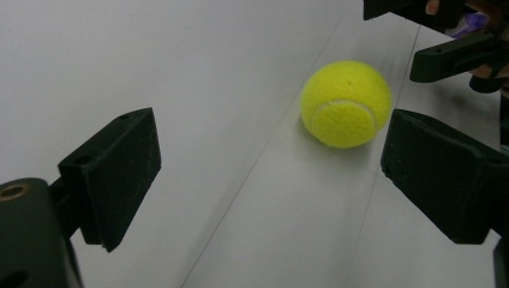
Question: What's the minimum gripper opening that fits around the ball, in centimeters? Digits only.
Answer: 6.4

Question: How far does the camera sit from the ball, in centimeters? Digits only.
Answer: 17.5

